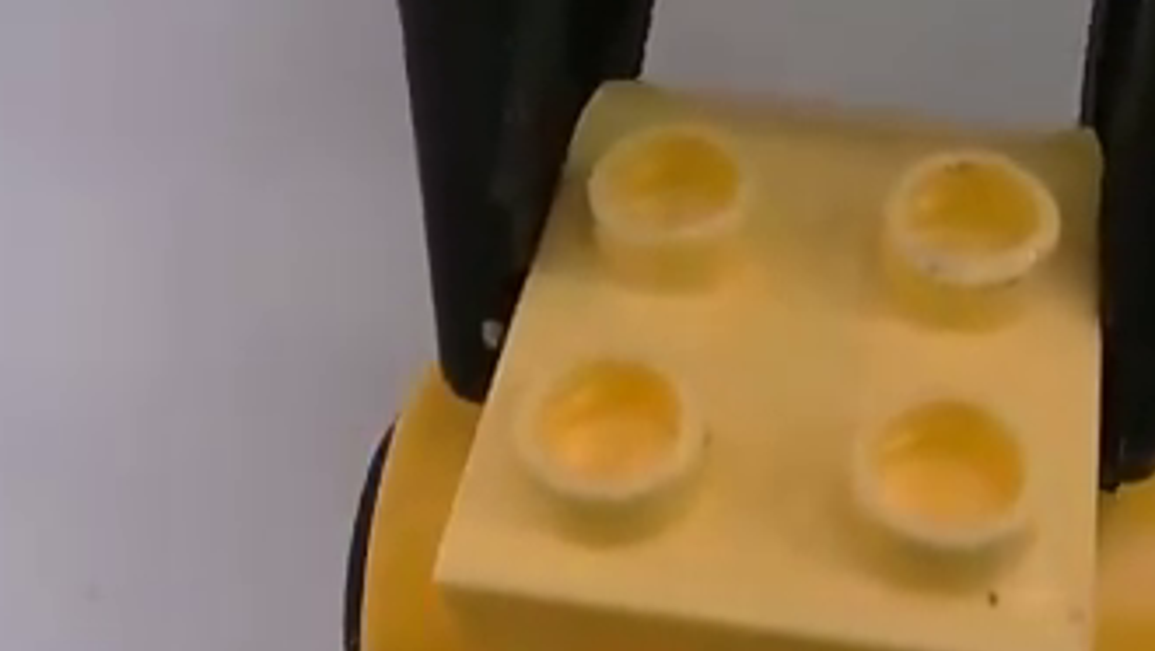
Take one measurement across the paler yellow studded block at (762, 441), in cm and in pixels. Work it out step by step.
Actual size ≈ 3.3 cm
Endpoints: (486, 412), (1095, 476)
Size in the image = √((1095 − 486)² + (476 − 412)²) = 612 px
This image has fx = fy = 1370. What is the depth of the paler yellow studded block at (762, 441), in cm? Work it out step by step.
Distance from the camera = focal length × actual size / size in the image = 1370 × 3.3 / 612 = 7.4 cm
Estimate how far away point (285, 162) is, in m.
0.15
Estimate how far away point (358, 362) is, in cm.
13.5
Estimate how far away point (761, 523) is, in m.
0.07
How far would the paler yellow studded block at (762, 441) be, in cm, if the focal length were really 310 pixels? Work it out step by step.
Distance from the camera = focal length × actual size / size in the image = 310 × 3.3 / 612 = 1.7 cm
